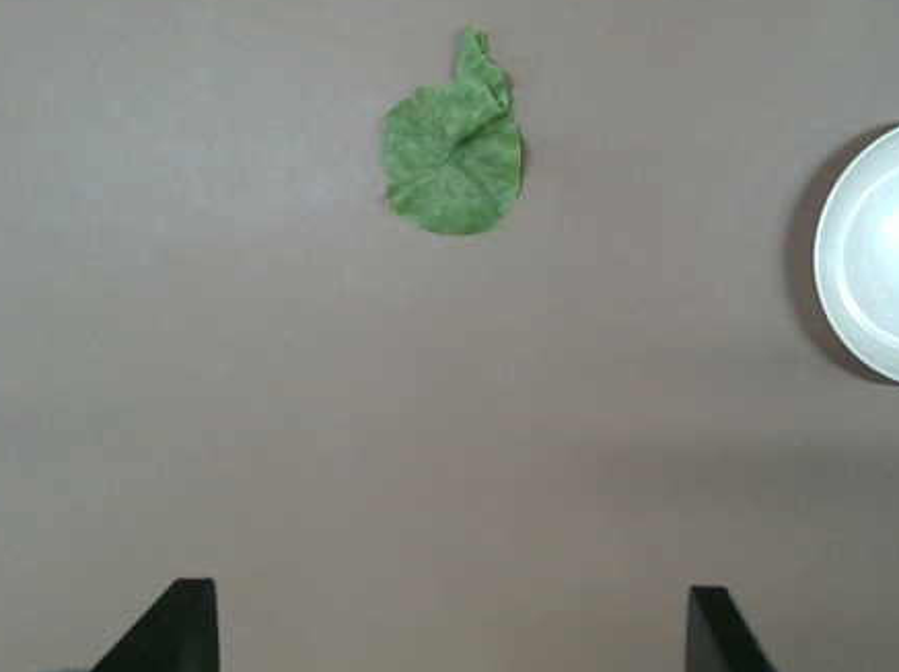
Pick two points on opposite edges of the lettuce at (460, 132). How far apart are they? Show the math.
Real size ≈ 10.1 cm
Opposite edges: (381, 132), (519, 132)
Apparent size = 519 − 381 = 138 px
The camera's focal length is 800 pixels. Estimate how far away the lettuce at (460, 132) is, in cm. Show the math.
Distance = focal length × real size / apparent size = 800 × 10.1 / 138 = 58.6 cm
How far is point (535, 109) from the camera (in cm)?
58.4
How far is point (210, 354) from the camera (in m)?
0.607
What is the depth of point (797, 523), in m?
0.616
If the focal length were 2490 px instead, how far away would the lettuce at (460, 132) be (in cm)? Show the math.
Distance = focal length × real size / apparent size = 2490 × 10.1 / 138 = 182.2 cm
